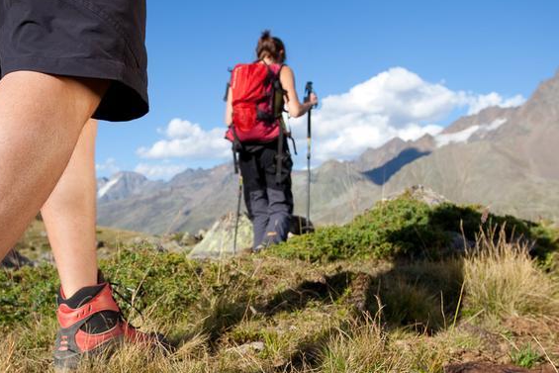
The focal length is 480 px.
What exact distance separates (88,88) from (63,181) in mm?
987

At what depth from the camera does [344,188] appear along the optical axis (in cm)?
769

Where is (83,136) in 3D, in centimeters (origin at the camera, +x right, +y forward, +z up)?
(-92, 223, 23)

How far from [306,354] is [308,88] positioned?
248 inches

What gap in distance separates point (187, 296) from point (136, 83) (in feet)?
7.44

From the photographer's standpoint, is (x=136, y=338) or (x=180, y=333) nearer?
(x=136, y=338)

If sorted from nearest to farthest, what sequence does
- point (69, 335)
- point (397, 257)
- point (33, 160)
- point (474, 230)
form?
point (33, 160), point (69, 335), point (397, 257), point (474, 230)

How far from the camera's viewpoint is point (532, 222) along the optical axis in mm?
8440

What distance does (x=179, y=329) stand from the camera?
296cm

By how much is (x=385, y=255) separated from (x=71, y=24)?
16.9 ft

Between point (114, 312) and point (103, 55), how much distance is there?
1.41m

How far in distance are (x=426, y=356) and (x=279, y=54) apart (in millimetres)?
6543

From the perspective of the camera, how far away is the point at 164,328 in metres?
3.00

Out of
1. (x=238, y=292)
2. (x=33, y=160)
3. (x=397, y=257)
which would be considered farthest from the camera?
(x=397, y=257)

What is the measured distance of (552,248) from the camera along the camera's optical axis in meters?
7.08

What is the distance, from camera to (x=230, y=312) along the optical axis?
10.6 feet

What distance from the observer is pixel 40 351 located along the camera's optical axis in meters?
2.72

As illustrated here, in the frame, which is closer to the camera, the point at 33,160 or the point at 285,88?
the point at 33,160

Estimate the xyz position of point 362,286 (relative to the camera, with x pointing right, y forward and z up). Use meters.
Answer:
(0.65, 3.92, -0.81)

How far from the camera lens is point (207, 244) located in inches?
418

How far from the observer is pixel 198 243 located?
1111 centimetres

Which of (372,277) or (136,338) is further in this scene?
(372,277)

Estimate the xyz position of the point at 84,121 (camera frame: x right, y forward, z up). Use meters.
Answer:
(-0.57, 1.38, 0.19)
